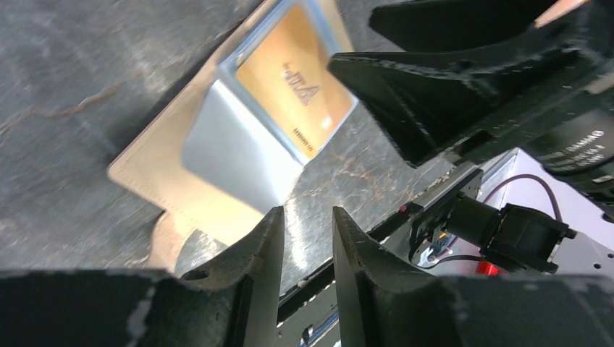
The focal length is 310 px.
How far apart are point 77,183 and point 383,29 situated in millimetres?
197

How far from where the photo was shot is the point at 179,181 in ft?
0.565

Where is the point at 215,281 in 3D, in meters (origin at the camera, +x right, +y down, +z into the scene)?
(-0.020, 0.023, 0.066)

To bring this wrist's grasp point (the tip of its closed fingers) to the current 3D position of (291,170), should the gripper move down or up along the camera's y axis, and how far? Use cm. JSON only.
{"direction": "up", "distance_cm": 2.1}

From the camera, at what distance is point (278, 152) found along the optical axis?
207 mm

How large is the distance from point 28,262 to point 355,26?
23.1 cm

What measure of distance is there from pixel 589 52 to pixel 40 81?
0.195 metres

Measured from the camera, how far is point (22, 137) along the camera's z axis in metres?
0.124

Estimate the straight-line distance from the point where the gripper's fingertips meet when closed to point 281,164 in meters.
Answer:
0.071

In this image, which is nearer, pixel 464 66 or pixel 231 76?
pixel 464 66

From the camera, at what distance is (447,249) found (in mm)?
531

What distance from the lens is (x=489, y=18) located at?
17.1 cm

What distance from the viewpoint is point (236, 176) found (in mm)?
194

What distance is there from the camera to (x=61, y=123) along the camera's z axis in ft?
0.429

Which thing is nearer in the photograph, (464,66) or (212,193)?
(464,66)

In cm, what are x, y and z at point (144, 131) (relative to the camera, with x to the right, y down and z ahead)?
(-8.3, -2.1, 15.4)

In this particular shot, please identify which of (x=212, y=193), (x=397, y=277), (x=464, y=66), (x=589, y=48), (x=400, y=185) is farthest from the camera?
(x=400, y=185)

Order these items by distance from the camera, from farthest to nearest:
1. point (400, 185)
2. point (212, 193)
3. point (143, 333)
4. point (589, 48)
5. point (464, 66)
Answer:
1. point (400, 185)
2. point (212, 193)
3. point (464, 66)
4. point (589, 48)
5. point (143, 333)

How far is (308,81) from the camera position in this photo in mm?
197

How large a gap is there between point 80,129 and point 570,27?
0.191m

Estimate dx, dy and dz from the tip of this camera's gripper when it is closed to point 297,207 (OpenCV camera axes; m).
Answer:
(-0.010, 0.008, 0.103)

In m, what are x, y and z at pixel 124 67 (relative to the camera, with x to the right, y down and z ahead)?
(-0.084, -0.048, 0.138)

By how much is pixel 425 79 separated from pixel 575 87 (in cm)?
5.9

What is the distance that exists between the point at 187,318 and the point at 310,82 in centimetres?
17.7

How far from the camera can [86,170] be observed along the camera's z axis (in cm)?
14.3

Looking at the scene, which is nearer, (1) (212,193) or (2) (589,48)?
(2) (589,48)

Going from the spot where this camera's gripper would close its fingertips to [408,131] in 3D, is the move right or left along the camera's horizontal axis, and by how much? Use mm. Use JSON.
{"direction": "right", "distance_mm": 57}
